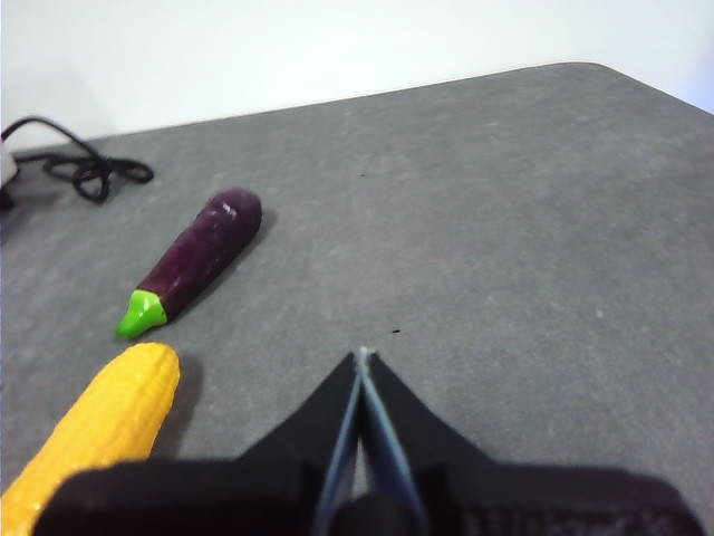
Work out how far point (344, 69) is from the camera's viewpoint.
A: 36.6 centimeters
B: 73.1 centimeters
B: 73.1 centimeters

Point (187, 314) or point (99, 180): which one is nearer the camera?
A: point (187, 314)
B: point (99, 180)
A: point (187, 314)

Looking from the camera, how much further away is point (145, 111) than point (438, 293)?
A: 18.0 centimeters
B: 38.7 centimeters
B: 38.7 centimeters

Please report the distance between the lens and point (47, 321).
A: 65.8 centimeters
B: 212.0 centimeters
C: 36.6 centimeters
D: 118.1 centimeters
C: 36.6 centimeters

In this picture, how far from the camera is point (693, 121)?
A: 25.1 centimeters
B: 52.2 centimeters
B: 52.2 centimeters

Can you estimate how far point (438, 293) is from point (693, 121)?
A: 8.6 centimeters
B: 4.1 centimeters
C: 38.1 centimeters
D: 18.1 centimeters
C: 38.1 centimeters

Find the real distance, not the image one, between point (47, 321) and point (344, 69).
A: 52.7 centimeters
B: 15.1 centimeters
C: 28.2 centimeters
A: 52.7 centimeters

